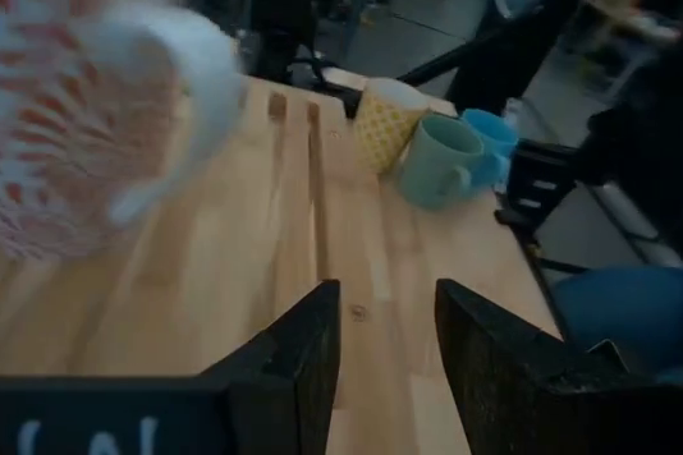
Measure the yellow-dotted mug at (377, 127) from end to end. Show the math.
True span ≈ 11.1 cm
Endpoints: (361, 156), (404, 84)
Span in pixels = sqrt((404 - 361)^2 + (156 - 84)^2) = 84 px
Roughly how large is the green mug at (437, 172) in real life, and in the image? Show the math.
True span ≈ 12.2 cm
Endpoints: (426, 208), (454, 119)
Span in pixels = sqrt((454 - 426)^2 + (208 - 119)^2) = 93 px
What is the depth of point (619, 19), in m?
3.511
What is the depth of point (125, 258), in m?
0.159
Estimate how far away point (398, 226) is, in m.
0.503
